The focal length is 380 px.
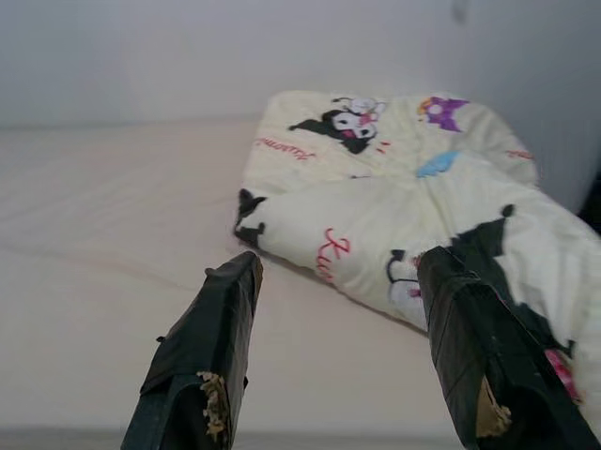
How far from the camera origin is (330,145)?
2.782 ft

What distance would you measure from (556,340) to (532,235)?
123mm

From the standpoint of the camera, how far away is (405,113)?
2.960 ft

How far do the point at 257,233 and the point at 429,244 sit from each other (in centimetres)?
26.2

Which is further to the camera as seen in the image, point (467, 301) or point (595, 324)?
point (595, 324)

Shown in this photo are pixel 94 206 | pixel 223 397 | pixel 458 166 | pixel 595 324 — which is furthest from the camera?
pixel 94 206

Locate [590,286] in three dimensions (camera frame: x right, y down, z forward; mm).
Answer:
(305, 71, 395)

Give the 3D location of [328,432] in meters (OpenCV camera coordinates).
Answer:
(0.032, 0.246, 0.432)

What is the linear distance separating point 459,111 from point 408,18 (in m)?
0.28

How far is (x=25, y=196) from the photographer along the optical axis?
34.59 inches

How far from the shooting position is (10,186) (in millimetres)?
915

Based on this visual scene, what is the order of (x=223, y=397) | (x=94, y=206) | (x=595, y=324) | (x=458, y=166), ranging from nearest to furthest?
(x=223, y=397), (x=595, y=324), (x=458, y=166), (x=94, y=206)

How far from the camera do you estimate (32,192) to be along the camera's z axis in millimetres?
885

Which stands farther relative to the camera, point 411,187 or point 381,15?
point 381,15

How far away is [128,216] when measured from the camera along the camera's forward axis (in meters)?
0.79

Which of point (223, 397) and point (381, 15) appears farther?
point (381, 15)

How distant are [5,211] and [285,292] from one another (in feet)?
2.31

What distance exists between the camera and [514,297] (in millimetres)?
434

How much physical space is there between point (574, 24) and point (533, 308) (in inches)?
34.11

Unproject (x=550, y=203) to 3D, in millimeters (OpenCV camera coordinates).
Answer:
(320, -19, 481)

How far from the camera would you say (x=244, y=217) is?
0.64 metres

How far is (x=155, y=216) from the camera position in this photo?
0.77 meters

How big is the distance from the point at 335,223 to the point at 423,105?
516 millimetres
